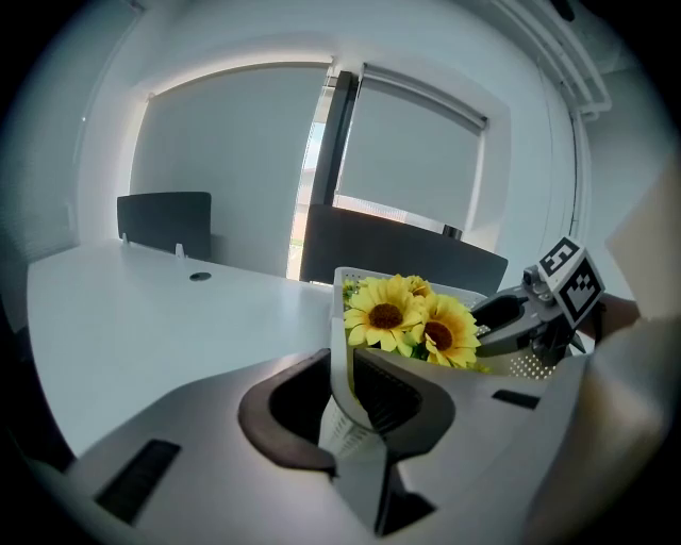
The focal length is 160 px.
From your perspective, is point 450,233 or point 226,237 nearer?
point 226,237

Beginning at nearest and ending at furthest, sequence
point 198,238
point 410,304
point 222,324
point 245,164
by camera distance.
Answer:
point 410,304
point 222,324
point 198,238
point 245,164

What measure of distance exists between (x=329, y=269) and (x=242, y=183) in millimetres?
533

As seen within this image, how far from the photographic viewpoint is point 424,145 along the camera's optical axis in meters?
0.582

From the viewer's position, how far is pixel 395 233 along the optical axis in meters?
0.448

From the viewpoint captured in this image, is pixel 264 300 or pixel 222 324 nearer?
pixel 222 324

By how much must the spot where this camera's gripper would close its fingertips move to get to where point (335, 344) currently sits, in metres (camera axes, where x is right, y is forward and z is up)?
(-0.011, 0.004, -0.001)

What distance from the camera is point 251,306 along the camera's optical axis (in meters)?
0.348

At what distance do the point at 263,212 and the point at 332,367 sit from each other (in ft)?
2.218

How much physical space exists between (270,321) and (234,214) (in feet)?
1.820

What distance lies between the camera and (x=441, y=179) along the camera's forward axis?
635 millimetres

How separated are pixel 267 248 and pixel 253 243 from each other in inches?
2.69

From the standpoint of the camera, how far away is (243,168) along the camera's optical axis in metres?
0.548

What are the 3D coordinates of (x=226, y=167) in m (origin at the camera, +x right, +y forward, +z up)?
(-0.491, 0.539, 0.452)

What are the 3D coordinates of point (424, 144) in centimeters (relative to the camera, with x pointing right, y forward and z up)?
(39.1, 58.1, 59.4)

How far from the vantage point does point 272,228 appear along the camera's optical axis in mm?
633

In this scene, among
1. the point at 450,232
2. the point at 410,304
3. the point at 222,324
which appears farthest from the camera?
the point at 450,232

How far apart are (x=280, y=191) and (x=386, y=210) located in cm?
48.9

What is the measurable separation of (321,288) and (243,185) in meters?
0.547

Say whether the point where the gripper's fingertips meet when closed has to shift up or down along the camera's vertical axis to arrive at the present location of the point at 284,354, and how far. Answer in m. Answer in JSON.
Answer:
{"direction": "down", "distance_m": 0.087}

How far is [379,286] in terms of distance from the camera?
7.33 inches

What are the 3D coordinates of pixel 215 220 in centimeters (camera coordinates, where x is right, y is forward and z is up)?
(-56.4, 60.8, 23.3)

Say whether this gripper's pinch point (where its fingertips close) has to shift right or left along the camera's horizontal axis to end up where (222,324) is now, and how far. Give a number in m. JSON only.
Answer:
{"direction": "left", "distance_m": 0.237}

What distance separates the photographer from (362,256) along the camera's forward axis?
1.541 feet

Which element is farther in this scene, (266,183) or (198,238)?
(266,183)

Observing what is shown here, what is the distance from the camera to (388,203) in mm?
676

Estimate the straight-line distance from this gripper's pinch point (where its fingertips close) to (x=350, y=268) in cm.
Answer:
18.7
